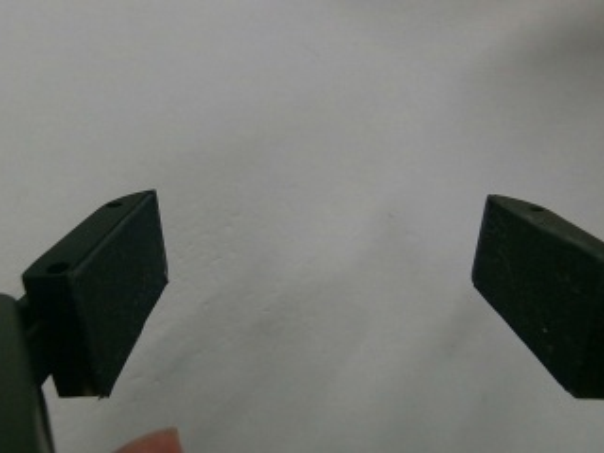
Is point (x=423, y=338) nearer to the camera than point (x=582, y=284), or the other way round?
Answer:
That's point (x=582, y=284).
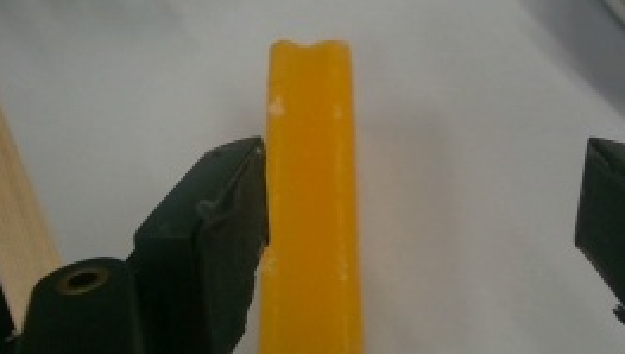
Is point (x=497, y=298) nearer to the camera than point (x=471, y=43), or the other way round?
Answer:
That's point (x=497, y=298).
